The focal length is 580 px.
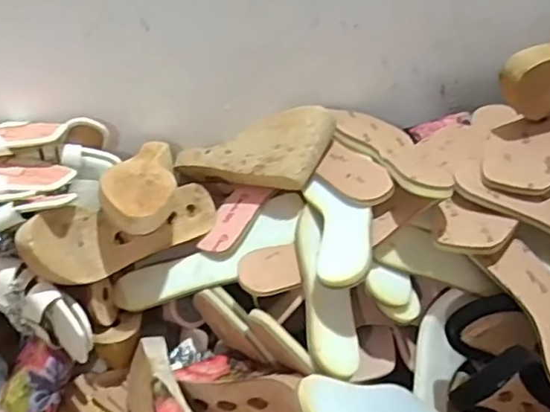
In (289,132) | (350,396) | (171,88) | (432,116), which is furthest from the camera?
(432,116)

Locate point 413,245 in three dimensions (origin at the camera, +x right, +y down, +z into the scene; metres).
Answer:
(0.144, 0.042, 0.613)

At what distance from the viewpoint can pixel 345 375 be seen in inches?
20.83

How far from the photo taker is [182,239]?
0.659 metres

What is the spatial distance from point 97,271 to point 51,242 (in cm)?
6.1

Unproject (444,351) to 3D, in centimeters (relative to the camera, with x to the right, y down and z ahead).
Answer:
(18.0, 15.5, 62.7)

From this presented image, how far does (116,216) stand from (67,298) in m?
0.101

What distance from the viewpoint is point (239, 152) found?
67.9cm

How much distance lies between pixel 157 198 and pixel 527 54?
0.394 m

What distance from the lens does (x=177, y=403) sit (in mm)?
573

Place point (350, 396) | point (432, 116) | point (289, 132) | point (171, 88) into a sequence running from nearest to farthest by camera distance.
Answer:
point (350, 396) → point (289, 132) → point (171, 88) → point (432, 116)

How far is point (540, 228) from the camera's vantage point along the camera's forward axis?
0.579 meters

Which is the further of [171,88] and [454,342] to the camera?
[171,88]

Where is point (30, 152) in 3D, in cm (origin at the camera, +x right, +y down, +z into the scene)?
(-29.3, -6.5, 68.4)

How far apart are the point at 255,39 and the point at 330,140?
16.2 centimetres

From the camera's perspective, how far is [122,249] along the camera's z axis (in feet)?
2.049

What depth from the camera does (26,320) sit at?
1.857 ft

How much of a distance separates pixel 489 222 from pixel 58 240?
43.2 centimetres

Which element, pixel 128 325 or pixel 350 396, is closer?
pixel 350 396

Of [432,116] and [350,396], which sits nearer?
[350,396]

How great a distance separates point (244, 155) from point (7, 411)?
1.219 ft

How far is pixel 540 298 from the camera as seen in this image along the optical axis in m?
0.563

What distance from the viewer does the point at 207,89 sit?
735 mm
